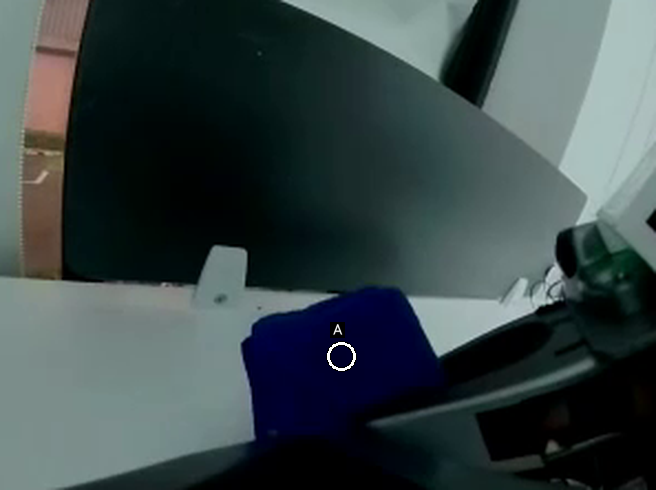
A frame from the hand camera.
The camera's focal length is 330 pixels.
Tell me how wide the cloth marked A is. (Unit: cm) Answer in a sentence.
The cloth marked A is approximately 5 cm in width.

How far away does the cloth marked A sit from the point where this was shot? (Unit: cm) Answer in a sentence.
The cloth marked A has a depth from the camera of 14 cm.

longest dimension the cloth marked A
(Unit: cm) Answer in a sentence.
Based on the photo, the length of the cloth marked A is estimated at 8 cm.

